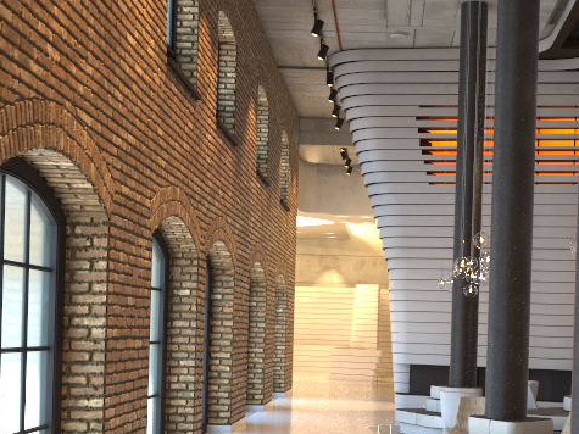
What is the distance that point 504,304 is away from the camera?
925 cm

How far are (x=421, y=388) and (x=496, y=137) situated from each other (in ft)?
31.9

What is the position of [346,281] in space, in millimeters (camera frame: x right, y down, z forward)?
(2061, 2303, 38721)

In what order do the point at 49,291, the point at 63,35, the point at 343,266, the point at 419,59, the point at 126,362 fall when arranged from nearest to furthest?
the point at 63,35 → the point at 49,291 → the point at 126,362 → the point at 419,59 → the point at 343,266

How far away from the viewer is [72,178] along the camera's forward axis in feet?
25.1

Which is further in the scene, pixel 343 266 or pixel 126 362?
pixel 343 266

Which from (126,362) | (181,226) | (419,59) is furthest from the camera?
(419,59)

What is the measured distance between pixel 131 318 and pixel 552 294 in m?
10.1

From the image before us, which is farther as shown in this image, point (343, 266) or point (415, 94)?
point (343, 266)

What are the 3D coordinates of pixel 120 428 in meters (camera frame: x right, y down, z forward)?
(-1.33, 1.67, 8.51)

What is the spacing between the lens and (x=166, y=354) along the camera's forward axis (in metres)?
11.8

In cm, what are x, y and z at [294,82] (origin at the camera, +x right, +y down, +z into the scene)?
(12, -254, 2103)

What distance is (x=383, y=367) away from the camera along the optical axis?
119 feet

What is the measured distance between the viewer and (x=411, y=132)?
18097mm

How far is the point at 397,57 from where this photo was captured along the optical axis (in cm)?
1811

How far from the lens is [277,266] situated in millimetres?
20336

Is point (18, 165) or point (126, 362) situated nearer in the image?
point (18, 165)

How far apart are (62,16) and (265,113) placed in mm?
11548

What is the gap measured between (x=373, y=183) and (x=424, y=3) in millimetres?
4111

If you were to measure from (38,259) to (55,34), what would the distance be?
165 centimetres

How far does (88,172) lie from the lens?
25.0 ft

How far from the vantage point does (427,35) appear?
1733cm

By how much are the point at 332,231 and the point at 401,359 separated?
706 inches
